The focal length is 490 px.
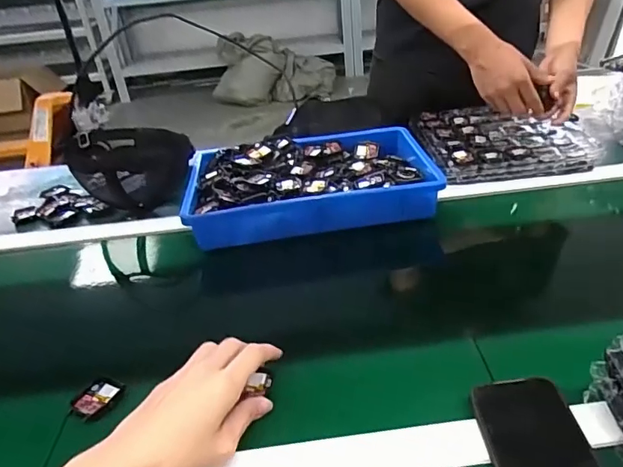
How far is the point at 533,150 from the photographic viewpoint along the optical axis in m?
0.814

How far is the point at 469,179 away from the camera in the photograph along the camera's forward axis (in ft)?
2.639

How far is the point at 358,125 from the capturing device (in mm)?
930

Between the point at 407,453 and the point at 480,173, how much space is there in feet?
1.698

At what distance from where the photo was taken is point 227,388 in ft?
1.320

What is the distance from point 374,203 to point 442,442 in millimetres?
354

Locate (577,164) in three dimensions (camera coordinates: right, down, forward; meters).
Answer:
(0.441, -0.115, 0.795)

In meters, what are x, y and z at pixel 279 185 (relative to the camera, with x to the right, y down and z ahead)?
(-0.045, -0.069, 0.719)

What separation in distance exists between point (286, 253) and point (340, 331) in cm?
28.4

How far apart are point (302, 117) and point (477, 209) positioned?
1.306ft

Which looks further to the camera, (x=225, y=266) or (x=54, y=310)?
(x=54, y=310)

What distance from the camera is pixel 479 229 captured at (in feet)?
3.297

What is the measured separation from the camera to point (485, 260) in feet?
4.475

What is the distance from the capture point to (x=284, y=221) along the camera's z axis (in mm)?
693

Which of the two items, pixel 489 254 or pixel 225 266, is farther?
pixel 489 254

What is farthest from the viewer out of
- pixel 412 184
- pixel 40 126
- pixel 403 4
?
pixel 40 126

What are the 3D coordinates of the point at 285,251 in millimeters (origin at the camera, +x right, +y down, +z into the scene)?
(-59, 43, 1154)

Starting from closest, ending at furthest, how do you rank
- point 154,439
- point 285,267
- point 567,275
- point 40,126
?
1. point 154,439
2. point 285,267
3. point 567,275
4. point 40,126

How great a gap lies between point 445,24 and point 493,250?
0.723 m

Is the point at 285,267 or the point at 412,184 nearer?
the point at 412,184

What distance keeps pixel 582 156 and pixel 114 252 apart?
2.757 feet

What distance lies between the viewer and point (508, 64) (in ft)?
2.558

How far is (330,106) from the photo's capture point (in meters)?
0.932
